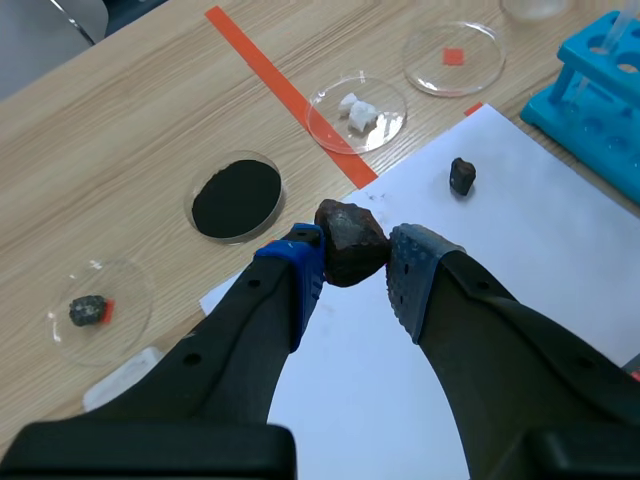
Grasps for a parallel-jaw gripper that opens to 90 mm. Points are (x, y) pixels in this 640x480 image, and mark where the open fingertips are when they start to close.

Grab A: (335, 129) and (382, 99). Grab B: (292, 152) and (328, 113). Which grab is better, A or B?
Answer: A

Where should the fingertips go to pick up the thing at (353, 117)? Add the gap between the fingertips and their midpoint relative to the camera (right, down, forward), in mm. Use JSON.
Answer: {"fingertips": [[324, 109], [393, 119]], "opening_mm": 66, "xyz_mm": [31, -121, 358]}

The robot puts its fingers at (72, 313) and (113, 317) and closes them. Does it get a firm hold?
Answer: Yes

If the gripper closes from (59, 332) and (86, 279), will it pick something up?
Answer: No

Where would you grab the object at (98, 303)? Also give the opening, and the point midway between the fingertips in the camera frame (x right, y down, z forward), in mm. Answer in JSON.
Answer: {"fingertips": [[78, 340], [107, 286]], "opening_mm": 47, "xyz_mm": [-190, 54, 322]}

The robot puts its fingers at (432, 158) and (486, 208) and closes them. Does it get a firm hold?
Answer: Yes

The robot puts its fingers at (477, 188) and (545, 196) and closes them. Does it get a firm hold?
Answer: No

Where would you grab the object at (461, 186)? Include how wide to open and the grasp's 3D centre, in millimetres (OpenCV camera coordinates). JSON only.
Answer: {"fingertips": [[434, 178], [487, 187]], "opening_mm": 40, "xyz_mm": [108, -51, 309]}

